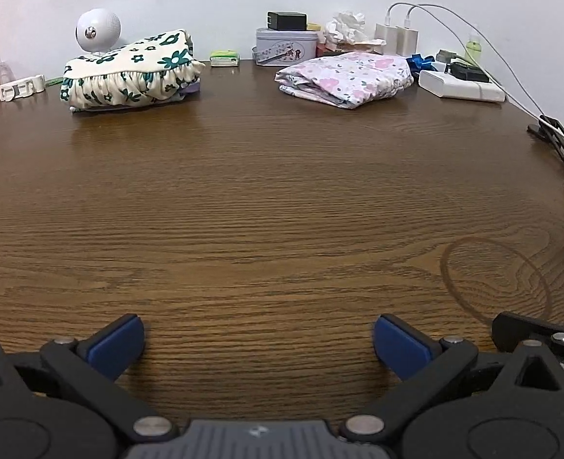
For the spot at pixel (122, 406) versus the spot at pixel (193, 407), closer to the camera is the spot at pixel (122, 406).
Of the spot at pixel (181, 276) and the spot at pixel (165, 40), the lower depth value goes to the spot at pixel (181, 276).
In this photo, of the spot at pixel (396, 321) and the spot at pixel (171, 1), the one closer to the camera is the spot at pixel (396, 321).
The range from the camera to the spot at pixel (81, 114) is three hundred ninety-five millimetres.
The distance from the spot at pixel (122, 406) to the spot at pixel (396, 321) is one hundred two millimetres.
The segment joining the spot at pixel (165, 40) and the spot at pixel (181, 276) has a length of three hundred fifty-one millimetres.
